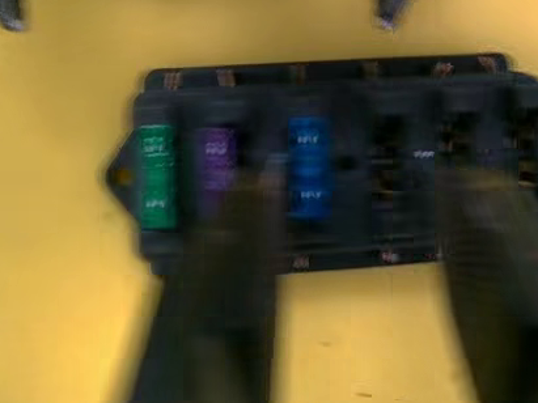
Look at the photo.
Estimate the actual length of the green fuse located at (156, 138). Report lengths in cm.
=> 2.2cm
At what distance from the camera does the purple fuse located at (217, 141) appear?
(A) 16.4cm
(B) 10.9cm
(C) 24.6cm
(D) 36.8cm
=> B
